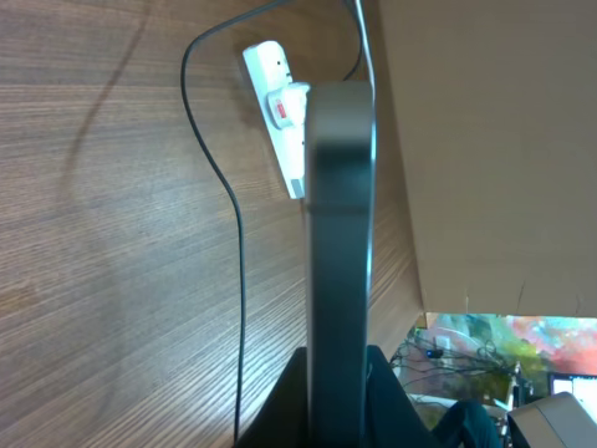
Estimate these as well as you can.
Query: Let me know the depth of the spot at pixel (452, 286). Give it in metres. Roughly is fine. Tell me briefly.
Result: It's 0.92 m away.
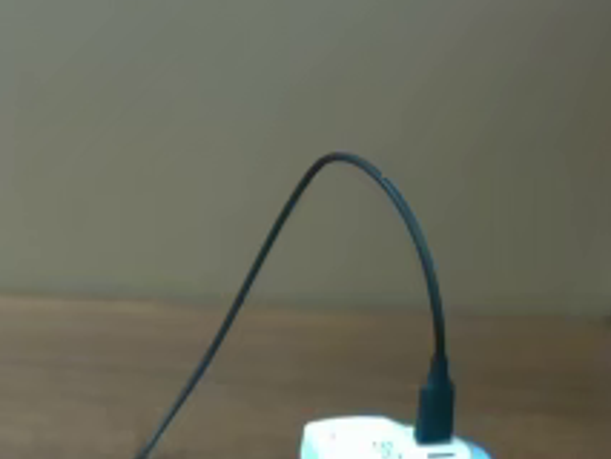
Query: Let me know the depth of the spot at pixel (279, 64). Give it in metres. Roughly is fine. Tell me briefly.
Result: It's 0.60 m away.
